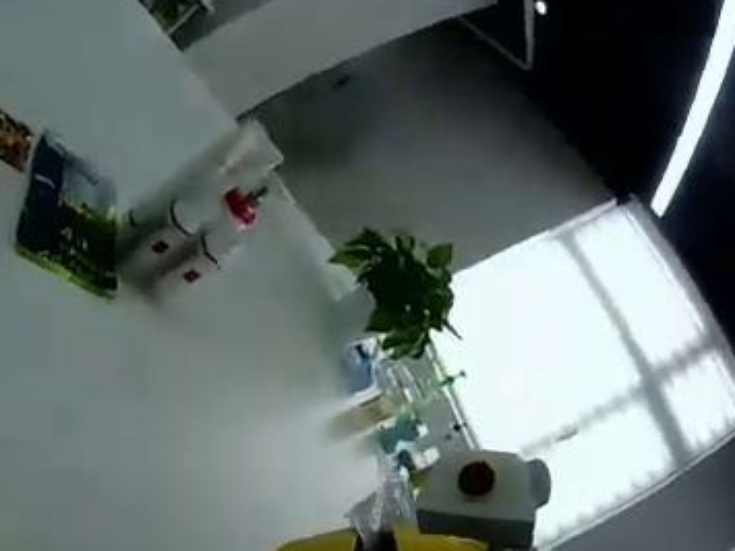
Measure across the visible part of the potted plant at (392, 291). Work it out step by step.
Actual span ≈ 36.5 cm
Edge pixels: (391, 234), (394, 356)
Apparent span = √((394 - 391)² + (356 - 234)²) = 122 px
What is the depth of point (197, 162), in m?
0.358
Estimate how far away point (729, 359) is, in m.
2.071
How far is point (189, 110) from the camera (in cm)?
75.4
